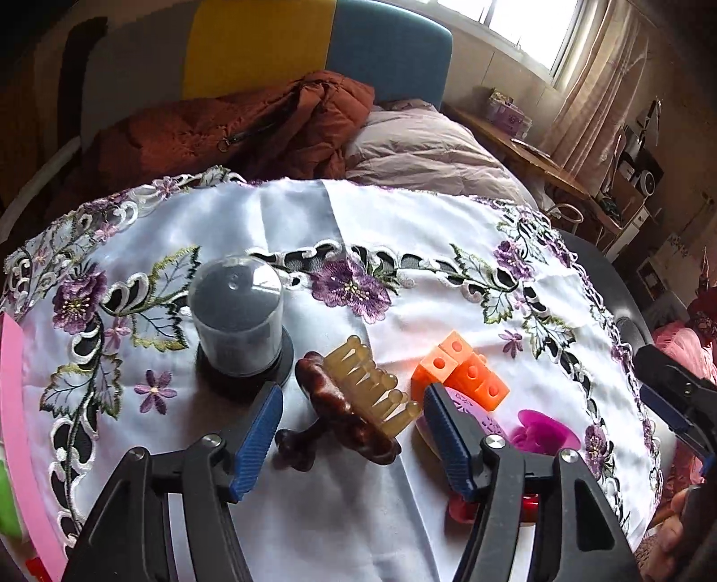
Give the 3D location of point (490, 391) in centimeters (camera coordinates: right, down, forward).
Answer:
(9.0, 5.2, 15.8)

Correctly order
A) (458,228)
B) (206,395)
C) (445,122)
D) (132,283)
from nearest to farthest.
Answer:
(206,395)
(132,283)
(458,228)
(445,122)

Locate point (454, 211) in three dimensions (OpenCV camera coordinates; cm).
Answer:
(12.5, -12.4, 30.6)

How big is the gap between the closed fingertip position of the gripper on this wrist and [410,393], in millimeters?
54

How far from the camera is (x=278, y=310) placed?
11.1 cm

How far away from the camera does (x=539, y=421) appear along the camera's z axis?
135mm

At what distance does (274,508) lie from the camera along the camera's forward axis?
10.9cm

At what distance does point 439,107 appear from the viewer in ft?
2.151

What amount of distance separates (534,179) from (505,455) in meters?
1.053

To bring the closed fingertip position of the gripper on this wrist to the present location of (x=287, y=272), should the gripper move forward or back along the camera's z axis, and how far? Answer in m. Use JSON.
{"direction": "forward", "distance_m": 0.064}

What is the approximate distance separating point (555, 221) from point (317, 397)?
1187 mm

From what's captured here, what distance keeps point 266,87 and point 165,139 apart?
0.267 meters

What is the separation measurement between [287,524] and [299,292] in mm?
146

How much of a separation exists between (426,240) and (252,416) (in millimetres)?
228

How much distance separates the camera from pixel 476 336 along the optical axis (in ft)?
0.673

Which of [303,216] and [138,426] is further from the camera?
[303,216]

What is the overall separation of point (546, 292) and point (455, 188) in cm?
23.1

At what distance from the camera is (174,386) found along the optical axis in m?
0.129

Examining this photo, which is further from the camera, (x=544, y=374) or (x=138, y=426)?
(x=544, y=374)

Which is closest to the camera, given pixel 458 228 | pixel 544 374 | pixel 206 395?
pixel 206 395

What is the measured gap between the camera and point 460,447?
0.242ft

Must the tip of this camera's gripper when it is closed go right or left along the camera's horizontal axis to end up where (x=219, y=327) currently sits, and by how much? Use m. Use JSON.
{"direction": "left", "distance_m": 0.051}

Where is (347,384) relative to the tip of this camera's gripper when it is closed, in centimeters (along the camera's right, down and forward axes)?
(-0.2, -0.6, -2.4)

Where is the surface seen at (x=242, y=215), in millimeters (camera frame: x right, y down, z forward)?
(-97, -86, 220)

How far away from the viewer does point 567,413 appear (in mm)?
180

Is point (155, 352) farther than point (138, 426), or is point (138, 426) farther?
point (155, 352)

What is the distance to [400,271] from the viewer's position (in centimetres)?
22.2
